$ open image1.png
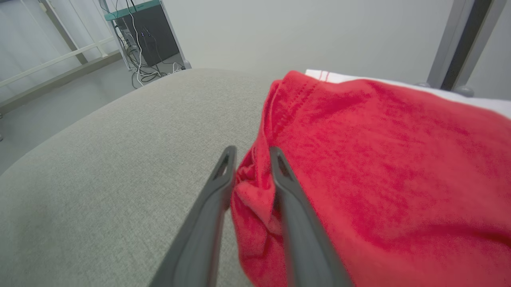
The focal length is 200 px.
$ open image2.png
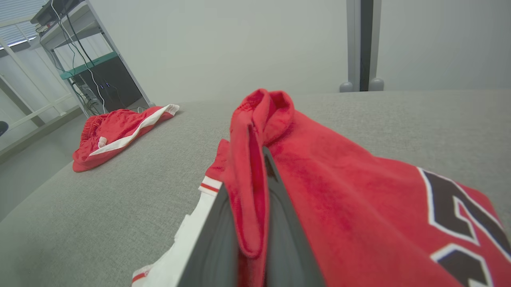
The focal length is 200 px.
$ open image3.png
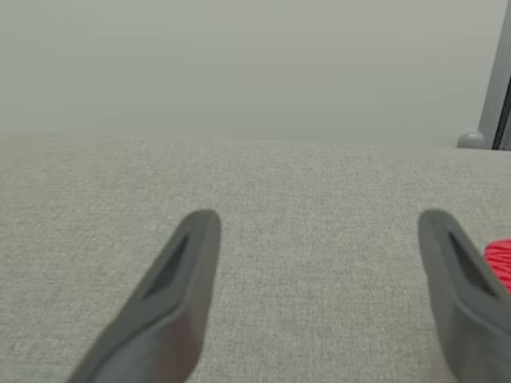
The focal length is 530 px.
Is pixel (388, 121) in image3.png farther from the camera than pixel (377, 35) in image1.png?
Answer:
Yes.
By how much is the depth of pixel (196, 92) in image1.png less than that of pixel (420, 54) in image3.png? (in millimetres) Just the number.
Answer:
335
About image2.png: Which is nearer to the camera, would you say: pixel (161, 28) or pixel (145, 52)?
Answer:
pixel (161, 28)
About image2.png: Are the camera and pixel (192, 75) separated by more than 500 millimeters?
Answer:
Yes.
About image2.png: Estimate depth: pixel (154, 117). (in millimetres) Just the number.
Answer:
419
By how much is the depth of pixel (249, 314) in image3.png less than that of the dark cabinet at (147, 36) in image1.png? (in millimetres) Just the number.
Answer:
1915
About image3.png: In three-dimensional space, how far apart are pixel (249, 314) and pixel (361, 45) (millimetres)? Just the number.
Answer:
557
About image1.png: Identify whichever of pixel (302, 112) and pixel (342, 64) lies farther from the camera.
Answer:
pixel (342, 64)
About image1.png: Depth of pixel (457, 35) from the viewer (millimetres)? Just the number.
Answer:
397
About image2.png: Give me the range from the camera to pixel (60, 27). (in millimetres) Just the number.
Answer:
1191
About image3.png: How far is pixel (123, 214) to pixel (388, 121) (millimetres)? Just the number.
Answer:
528
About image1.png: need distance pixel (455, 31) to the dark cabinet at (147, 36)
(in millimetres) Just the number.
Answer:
2670
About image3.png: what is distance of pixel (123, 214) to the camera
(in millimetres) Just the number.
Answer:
336
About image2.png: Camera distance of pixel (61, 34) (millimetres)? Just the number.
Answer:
1388
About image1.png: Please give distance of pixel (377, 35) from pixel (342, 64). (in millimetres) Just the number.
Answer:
113
